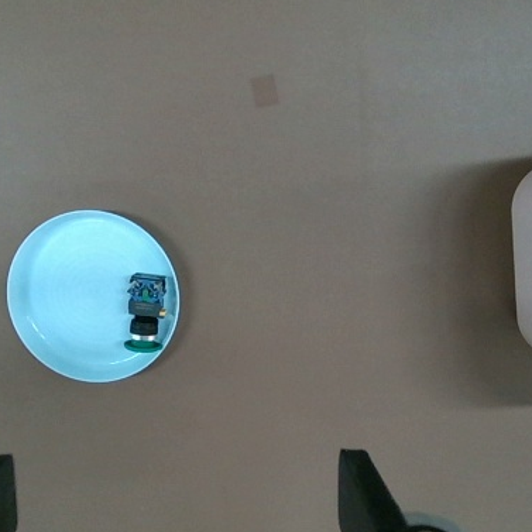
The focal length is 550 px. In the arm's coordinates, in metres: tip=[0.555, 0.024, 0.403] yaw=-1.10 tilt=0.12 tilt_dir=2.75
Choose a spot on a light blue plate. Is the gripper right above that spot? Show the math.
Light blue plate: pixel (74, 266)
Spot straight below the gripper: (241, 248)
Gap right in the image ≈ -0.179 m
Gap up in the image ≈ -0.018 m
Image right, in the arm's axes = (cos(yaw), sin(yaw)) = (cos(-1.10), sin(-1.10)) = (0.454, -0.891)
Image up, in the arm's axes = (-sin(yaw), cos(yaw)) = (0.891, 0.454)
Move = gap right * image right + gap up * image up = -0.179 * (0.454, -0.891) + (-0.018) * (0.891, 0.454) = (-0.097, 0.151) m
Target = tip + move = (0.555, 0.024) + (-0.097, 0.151) = (0.458, 0.175) m
Distance to move = sqrt((-0.097)^2 + 0.151^2) = 0.179 m
Lined up (within 0.02 m)? 0.179 >= 0.02, so no
